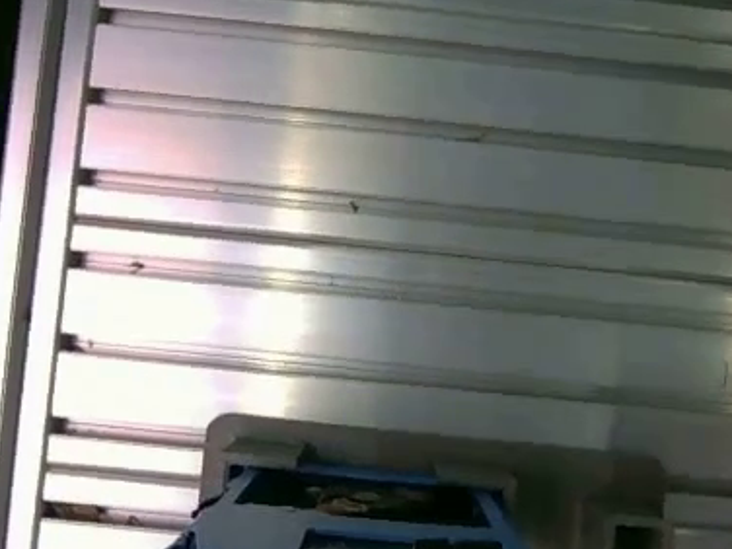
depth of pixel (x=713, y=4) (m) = 0.37
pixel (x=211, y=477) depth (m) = 0.36
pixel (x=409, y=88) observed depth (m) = 0.38
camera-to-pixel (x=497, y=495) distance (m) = 0.33
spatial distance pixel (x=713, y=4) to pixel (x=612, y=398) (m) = 0.20
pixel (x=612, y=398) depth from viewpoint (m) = 0.37
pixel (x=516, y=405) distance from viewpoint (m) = 0.37
